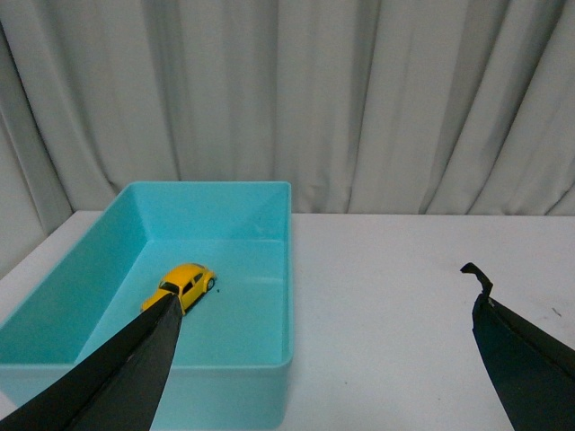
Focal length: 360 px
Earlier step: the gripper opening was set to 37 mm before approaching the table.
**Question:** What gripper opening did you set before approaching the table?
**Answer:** 37 mm

**Question:** Guess how far the spot at x=82, y=413 is from the lens. A rough figure will do.
**Answer:** 6 cm

**Question:** How far into the scene is the yellow beetle toy @ x=184, y=284, counting from the camera? A rough figure will do.
**Answer:** 41 cm

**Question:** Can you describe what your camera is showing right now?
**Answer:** A yellow toy car sits inside a turquoise bin on a pale table in front of a grey curtain, with two dark gripper fingers at the bottom and a small dark curved object on the right.

**Question:** The white table @ x=404, y=304 — depth? A rough figure will do.
**Answer:** 46 cm

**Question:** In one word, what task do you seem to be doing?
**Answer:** Sorting

